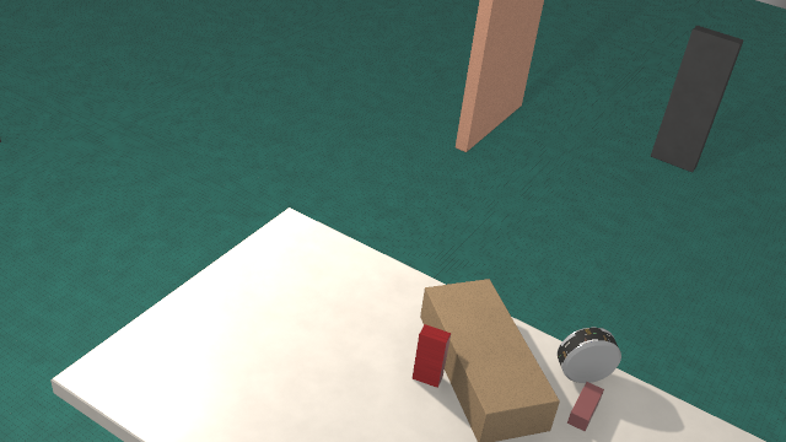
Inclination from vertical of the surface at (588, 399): 89 degrees
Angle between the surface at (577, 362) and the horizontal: 90 degrees
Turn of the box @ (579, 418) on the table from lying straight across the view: 61 degrees
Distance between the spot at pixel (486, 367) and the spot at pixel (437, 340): 7.6 cm
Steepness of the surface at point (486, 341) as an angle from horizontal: 0 degrees
